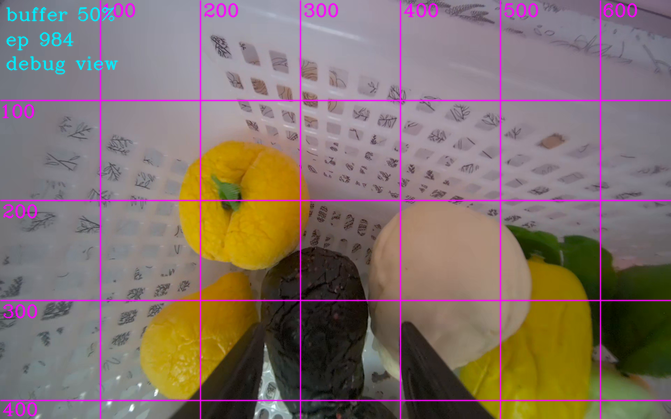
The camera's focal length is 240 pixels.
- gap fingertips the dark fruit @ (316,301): 1.6 cm
